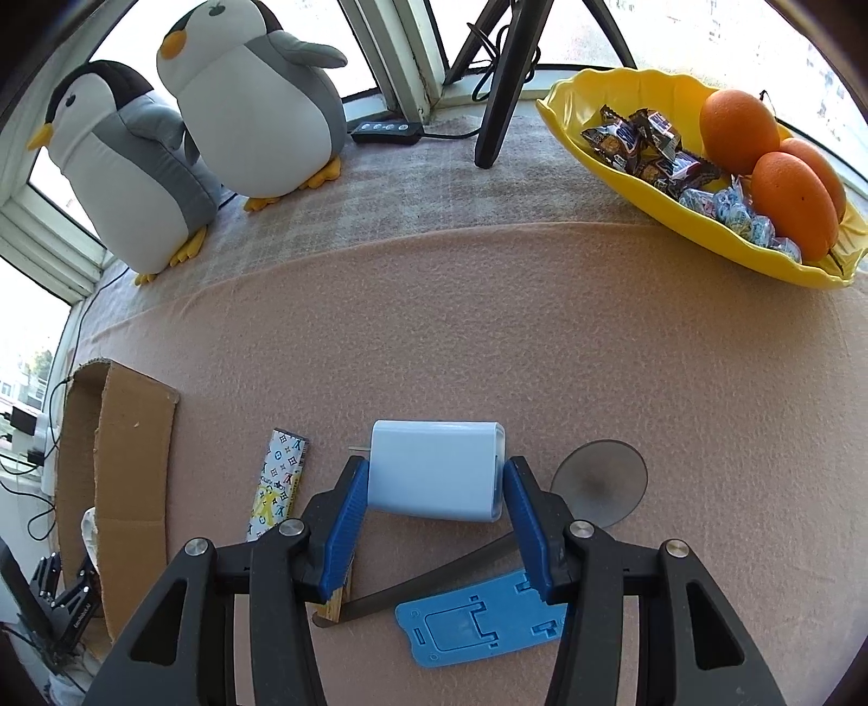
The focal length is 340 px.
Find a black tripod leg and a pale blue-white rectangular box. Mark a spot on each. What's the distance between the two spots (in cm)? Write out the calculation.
Black tripod leg: pixel (499, 98), depth ~ 15.4 cm
Pale blue-white rectangular box: pixel (434, 470), depth ~ 11.2 cm
Gap across the image ~ 21.1 cm
Depth gap = 15.4 - 11.2 = 4.2 cm
Straight-line distance = sqrt(gap across the image**2 + depth gap**2) = sqrt(21.1**2 + 4.2**2) = 21.5 cm
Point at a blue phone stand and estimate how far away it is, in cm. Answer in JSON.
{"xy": [478, 619], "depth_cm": 11.1}
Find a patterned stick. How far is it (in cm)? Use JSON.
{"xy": [280, 484], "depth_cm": 14.7}
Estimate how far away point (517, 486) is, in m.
0.097
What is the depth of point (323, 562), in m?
0.067
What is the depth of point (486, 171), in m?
0.197
